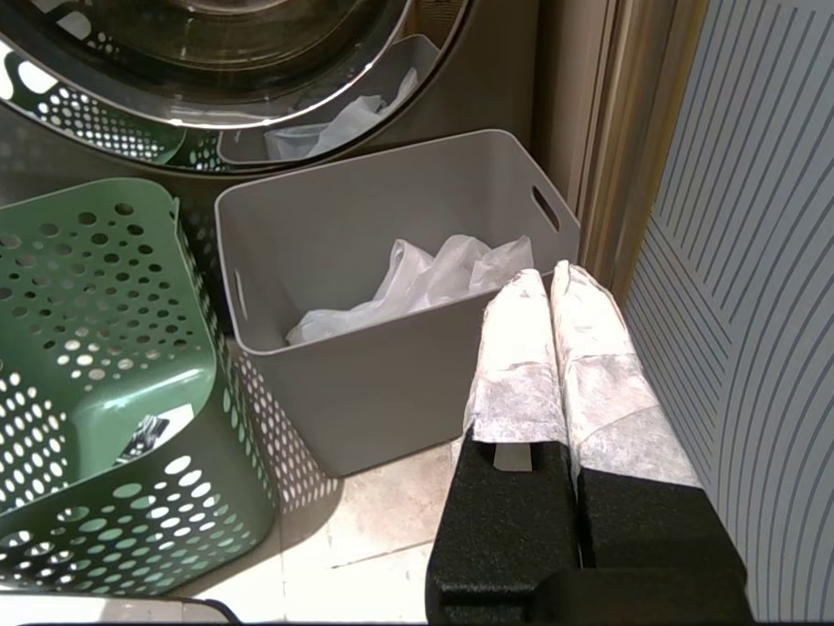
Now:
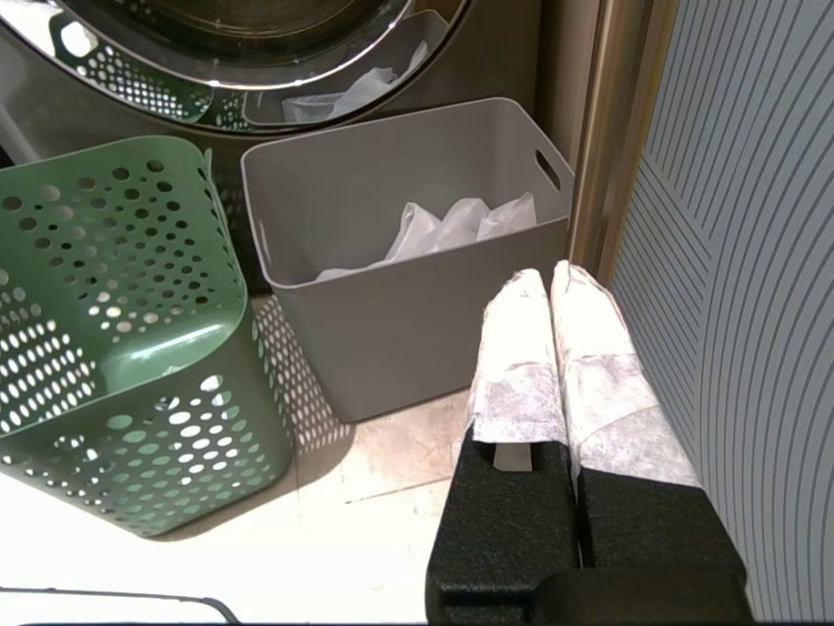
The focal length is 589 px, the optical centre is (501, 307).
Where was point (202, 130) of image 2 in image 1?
[174, 171]
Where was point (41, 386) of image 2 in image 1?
[0, 451]
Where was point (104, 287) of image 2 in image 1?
[73, 334]
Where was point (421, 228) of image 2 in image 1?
[411, 268]
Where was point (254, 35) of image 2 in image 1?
[227, 70]
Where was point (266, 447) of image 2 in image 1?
[245, 510]
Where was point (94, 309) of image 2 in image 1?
[63, 358]
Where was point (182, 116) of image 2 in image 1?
[151, 157]
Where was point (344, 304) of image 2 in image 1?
[326, 366]
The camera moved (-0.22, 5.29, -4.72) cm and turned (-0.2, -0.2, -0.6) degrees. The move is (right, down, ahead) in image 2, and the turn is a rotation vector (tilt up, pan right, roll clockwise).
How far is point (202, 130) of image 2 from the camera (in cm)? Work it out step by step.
Match in image 1: (174, 171)
Lens distortion: small
Without the rotation = (174, 171) rotated by (0.2, 0.2, 0.6) degrees = (178, 166)
Parallax in y = 166 − 130 = 36 px
Pixels from centre = 166 − 307 = -141 px
Depth = (focal length × move down − pixels from centre × move ahead) / parallax = (589 × 5.29 − (-141) × (-4.72)) / 36 = (3115.81 − 665.52) / 36 = 2450.29 / 36 = 68.1 cm
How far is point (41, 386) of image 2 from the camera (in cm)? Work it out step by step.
Match in image 1: (0, 451)
Lens distortion: too large to triangulate
Depth by eye ≈ 65.5 cm
